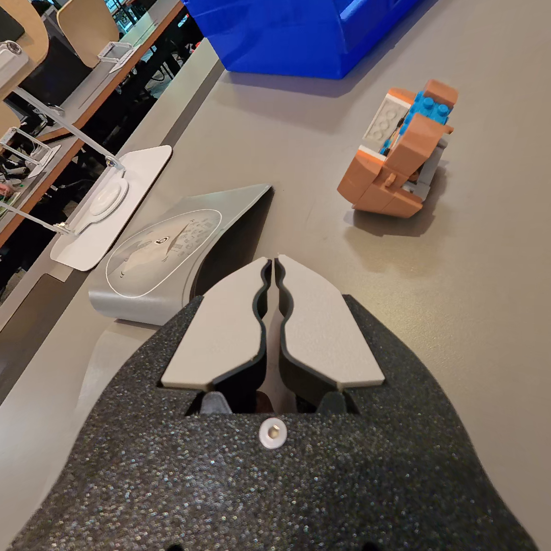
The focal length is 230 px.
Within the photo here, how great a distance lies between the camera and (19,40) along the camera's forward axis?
11.45 inches

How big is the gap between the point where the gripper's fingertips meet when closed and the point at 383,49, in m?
0.282

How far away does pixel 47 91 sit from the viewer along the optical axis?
1630 millimetres

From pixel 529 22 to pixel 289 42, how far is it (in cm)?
21.2

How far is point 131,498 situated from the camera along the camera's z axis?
0.041 metres

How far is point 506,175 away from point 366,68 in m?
0.196

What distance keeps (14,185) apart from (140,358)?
1973 millimetres

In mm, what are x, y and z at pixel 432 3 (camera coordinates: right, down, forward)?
(169, -293, 248)

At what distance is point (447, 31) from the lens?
22.0 centimetres

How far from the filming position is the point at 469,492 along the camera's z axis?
45 millimetres

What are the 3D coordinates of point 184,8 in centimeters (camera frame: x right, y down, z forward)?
(-66.7, -196.1, 169.8)

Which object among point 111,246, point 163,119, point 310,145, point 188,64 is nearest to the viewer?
point 310,145

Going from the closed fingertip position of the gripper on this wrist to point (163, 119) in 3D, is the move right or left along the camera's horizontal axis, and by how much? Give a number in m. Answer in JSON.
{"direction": "left", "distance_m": 0.213}

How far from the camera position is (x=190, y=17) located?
1.892 meters

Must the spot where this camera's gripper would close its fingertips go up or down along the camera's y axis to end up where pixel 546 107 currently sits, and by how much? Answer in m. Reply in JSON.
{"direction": "up", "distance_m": 0.100}

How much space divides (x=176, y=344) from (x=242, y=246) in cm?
14.3

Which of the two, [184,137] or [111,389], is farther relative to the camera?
[184,137]

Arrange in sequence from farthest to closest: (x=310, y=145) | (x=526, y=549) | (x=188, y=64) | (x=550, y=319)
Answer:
(x=188, y=64), (x=310, y=145), (x=550, y=319), (x=526, y=549)

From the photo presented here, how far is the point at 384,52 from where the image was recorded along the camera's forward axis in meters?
0.246

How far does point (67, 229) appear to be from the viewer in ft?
1.126

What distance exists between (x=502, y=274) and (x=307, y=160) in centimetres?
17.5

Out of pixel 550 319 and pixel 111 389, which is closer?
pixel 111 389

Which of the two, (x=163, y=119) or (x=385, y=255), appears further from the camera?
(x=163, y=119)

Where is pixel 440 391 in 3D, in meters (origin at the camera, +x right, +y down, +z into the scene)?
(0.044, 0.031, 0.062)

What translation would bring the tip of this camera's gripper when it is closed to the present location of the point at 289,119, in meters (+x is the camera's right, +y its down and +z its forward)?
(0.017, -0.170, 0.122)

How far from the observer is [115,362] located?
18.8 cm

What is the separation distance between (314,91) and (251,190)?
157mm
